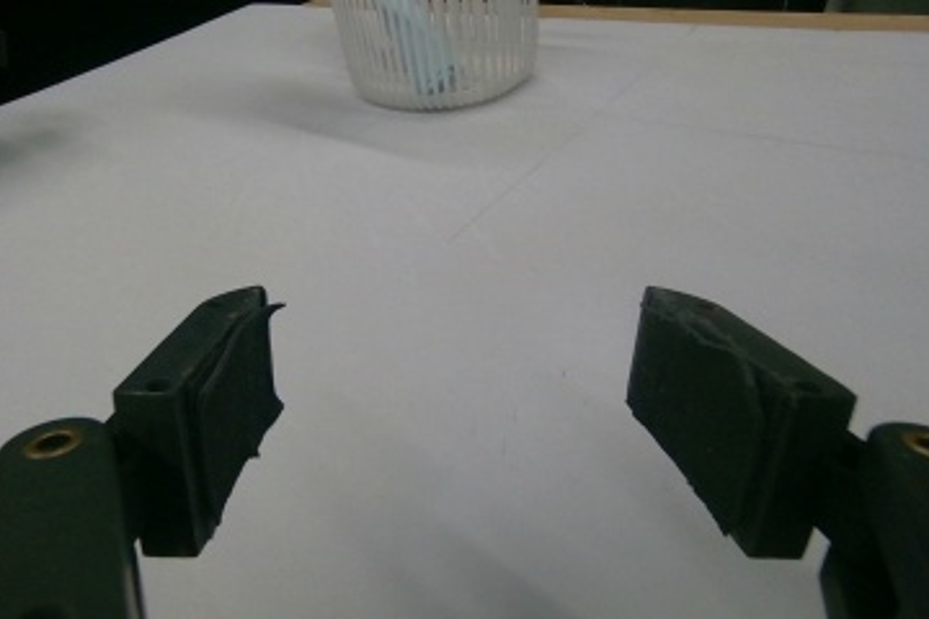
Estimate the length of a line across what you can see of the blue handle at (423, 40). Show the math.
True size ≈ 2.6 cm
Edge pixels: (400, 51), (442, 31)
Size in pixels = √((442 − 400)² + (51 − 31)²) = 47 px
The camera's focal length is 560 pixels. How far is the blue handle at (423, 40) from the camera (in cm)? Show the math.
Distance = focal length × true size ÷ size in pixels = 560 × 2.6 ÷ 47 = 31.0 cm
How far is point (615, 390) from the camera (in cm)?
16.7
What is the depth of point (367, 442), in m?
0.168
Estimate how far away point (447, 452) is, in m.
0.161
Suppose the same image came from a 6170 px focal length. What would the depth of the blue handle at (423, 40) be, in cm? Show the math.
Distance = focal length × true size ÷ size in pixels = 6170 × 2.6 ÷ 47 = 341.3 cm
